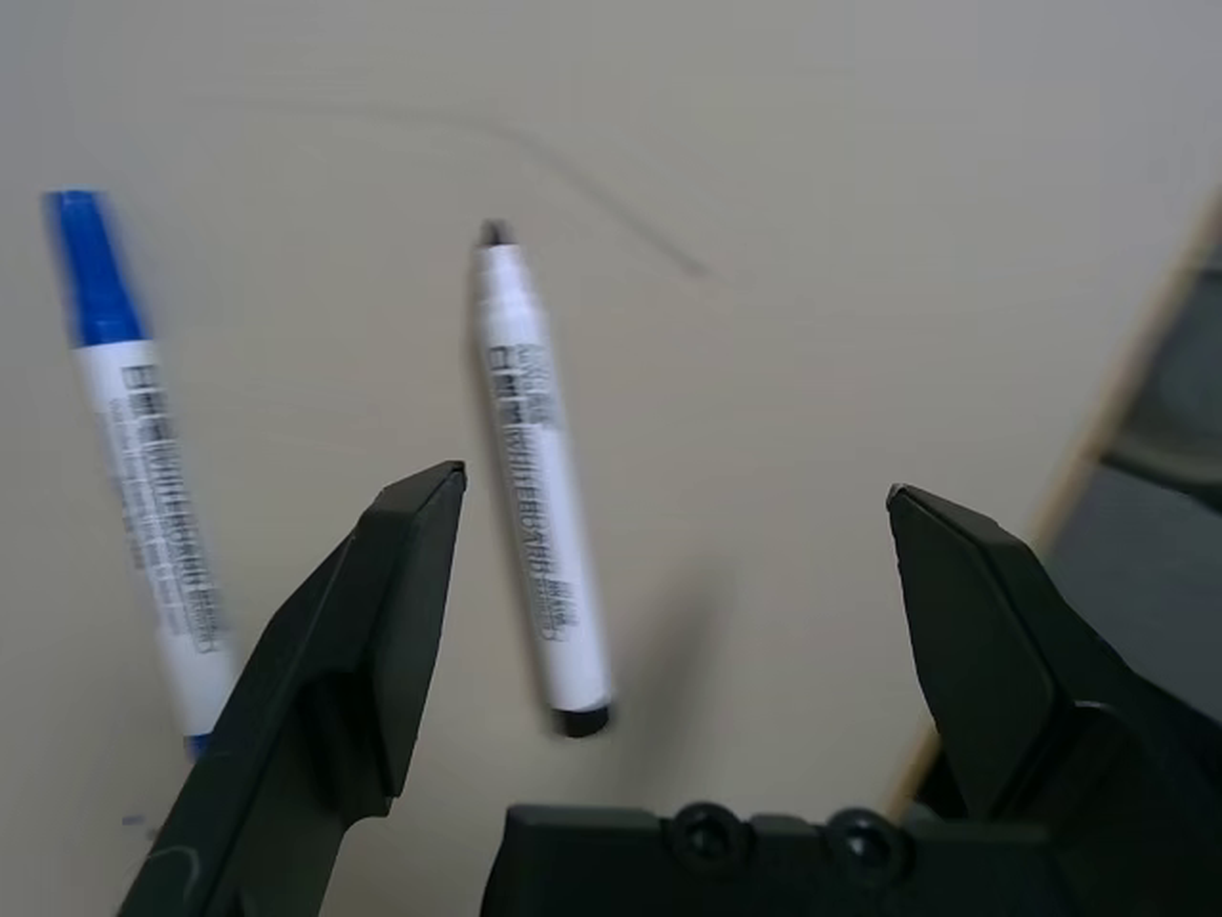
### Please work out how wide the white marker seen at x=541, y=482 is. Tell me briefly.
Maybe 17 mm.

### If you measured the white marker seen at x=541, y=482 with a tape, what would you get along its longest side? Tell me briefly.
Estimated 139 mm.

